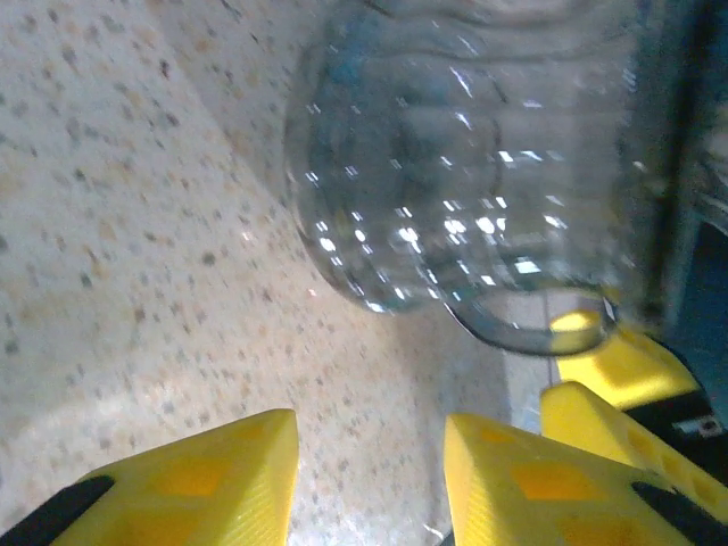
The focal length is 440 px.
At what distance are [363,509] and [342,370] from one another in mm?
75

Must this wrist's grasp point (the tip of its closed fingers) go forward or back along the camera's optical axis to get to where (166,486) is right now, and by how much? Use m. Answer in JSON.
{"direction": "back", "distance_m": 0.026}

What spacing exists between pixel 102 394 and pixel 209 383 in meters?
0.029

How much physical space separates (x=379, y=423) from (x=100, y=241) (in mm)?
143

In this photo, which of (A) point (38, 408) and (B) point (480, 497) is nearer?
(B) point (480, 497)

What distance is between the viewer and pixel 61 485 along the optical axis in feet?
0.331

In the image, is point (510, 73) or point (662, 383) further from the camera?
point (662, 383)

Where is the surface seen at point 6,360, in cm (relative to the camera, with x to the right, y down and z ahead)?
(-7.3, 1.8, 8.9)

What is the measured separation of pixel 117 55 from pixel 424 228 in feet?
0.262

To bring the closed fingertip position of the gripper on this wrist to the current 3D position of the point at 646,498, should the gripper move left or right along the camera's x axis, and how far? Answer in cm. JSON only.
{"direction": "right", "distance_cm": 3.6}

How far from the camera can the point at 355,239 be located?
121mm

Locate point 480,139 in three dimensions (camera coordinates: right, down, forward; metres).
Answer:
(0.026, -0.029, 0.097)

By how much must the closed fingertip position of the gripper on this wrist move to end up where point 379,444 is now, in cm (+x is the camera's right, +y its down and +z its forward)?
(0.6, 4.5, 11.0)

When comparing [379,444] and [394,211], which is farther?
[379,444]

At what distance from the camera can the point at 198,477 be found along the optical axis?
7.1 centimetres

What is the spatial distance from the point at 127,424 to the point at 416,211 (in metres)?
0.090

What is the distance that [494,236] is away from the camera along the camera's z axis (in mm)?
103

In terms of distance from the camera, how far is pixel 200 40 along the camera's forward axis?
11.1 cm

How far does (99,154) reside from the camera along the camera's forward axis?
9.7 cm

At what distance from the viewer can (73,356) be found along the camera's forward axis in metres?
0.099

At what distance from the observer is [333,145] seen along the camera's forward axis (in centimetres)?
11.1

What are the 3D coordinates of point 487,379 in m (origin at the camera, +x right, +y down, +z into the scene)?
(0.083, 0.072, 0.296)

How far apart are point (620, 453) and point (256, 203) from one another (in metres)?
0.136

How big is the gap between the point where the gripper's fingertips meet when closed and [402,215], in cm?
5.3

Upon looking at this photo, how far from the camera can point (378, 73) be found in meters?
0.106

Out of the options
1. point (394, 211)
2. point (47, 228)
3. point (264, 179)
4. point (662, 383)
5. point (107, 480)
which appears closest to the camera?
point (107, 480)

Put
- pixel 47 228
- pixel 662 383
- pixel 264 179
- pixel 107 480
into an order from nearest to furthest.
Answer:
pixel 107 480 → pixel 47 228 → pixel 264 179 → pixel 662 383
